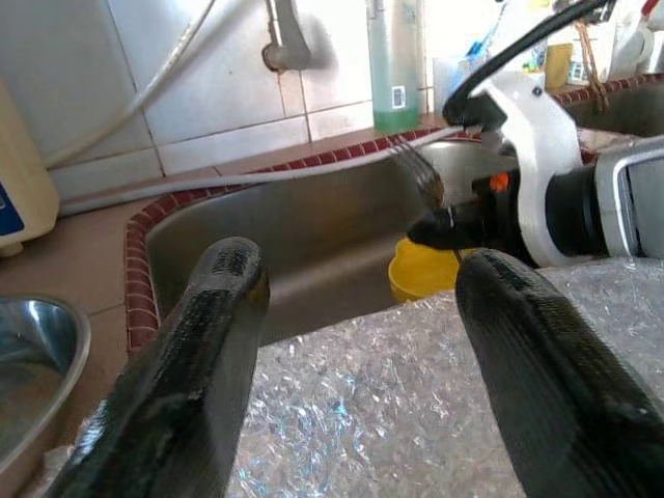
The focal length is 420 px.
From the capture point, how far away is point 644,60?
67.3cm

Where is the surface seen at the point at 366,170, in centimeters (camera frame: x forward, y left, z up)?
(50.6, -4.0, 9.5)

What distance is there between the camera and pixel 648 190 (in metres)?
0.181

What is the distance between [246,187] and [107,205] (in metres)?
0.142

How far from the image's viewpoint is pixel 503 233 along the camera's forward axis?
9.57 inches

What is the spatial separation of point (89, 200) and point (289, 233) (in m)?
0.212

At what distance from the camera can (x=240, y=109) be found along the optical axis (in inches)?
20.22

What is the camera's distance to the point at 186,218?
0.431 m

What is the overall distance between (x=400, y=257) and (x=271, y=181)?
0.168 metres

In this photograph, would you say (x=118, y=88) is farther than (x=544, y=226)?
Yes

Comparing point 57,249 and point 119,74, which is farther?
point 119,74

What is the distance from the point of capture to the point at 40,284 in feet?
0.983

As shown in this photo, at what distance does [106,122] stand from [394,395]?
45.7 cm

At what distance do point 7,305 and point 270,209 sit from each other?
0.285 metres

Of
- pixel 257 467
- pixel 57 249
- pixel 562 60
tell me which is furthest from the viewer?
pixel 562 60

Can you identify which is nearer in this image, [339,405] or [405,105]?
[339,405]

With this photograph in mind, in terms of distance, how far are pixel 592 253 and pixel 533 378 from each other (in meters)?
0.177

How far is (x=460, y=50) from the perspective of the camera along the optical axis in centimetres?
55.6

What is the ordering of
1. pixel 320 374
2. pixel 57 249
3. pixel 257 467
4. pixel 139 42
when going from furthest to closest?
pixel 139 42 → pixel 57 249 → pixel 320 374 → pixel 257 467

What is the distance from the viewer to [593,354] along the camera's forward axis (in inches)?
2.42

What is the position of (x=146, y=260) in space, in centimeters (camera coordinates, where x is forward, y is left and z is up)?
(33.5, 15.1, -1.0)

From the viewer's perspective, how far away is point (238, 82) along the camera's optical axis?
1.645 feet

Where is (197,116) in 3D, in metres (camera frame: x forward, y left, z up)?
(0.495, 0.162, 0.157)
